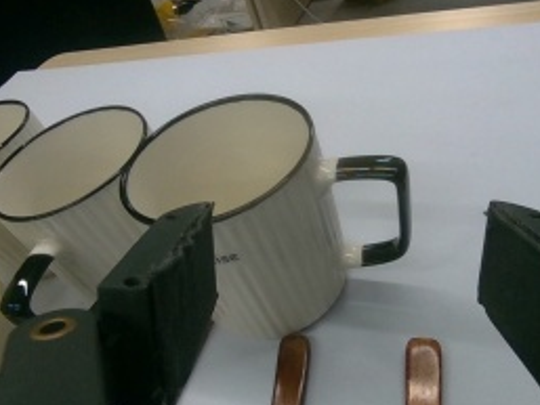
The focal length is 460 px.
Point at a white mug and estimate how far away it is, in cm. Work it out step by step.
Location: (234, 156)
Edges: (203, 105), (344, 285)
Span in pixels = √((344 − 203)² + (285 − 105)²) = 229 px
Actual span ≈ 11.7 cm
Depth = focal length × actual span ÷ span in pixels = 460 × 11.7 ÷ 229 = 23.5 cm
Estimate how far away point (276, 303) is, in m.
0.211
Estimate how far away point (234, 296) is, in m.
0.205
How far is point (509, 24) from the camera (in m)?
0.437
